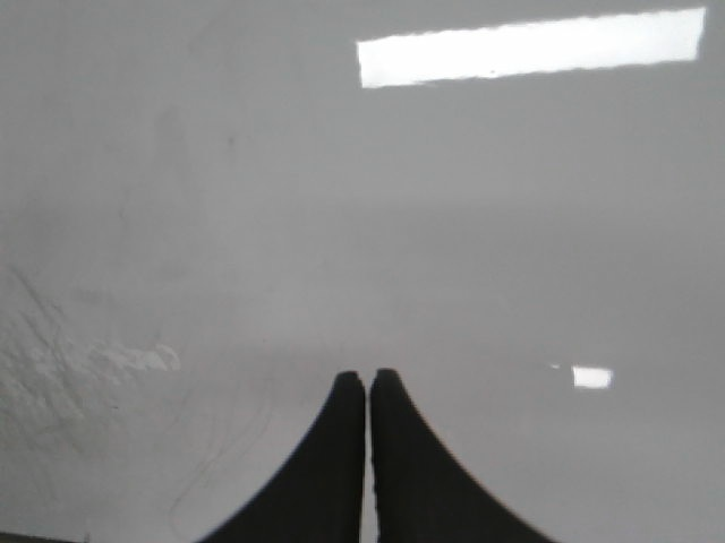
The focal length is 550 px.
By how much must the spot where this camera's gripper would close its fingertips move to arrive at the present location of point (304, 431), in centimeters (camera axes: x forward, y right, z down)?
(15.4, -3.1, 5.2)

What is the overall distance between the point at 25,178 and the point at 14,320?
0.079 m

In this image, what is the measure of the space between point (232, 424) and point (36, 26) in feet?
0.811

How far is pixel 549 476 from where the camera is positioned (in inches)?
9.80

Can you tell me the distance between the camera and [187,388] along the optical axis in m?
0.284

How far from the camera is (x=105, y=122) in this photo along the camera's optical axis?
0.302 metres

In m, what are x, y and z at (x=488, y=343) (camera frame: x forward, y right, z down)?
(0.258, 0.057, 0.039)

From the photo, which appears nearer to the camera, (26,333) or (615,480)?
(615,480)

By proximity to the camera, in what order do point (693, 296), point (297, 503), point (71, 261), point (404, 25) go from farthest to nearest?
1. point (71, 261)
2. point (404, 25)
3. point (693, 296)
4. point (297, 503)

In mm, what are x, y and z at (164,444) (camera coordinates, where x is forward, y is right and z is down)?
(284, -103, 94)

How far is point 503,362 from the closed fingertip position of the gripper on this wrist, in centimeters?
15.2

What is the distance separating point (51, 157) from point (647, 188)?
1.000 feet

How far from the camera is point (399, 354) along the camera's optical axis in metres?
0.265

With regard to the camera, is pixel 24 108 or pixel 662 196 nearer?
pixel 662 196

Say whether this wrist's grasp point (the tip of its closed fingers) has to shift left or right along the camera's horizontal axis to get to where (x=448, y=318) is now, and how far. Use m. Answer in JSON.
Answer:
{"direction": "right", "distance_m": 0.038}

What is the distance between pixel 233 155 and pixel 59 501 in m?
0.203

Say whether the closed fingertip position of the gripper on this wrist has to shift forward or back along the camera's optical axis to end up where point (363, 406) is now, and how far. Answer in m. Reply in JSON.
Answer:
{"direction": "back", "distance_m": 0.020}

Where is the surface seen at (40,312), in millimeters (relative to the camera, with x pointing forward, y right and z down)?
(302, -176, 29)

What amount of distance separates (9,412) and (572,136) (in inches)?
12.70

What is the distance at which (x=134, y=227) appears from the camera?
29.5 cm

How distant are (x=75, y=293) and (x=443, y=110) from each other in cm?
21.5

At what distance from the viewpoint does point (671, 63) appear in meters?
0.251

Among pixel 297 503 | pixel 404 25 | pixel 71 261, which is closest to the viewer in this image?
pixel 297 503

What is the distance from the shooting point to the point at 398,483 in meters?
0.074

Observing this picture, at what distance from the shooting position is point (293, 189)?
280mm

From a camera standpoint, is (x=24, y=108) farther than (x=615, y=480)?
Yes

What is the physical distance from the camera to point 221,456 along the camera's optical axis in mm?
278
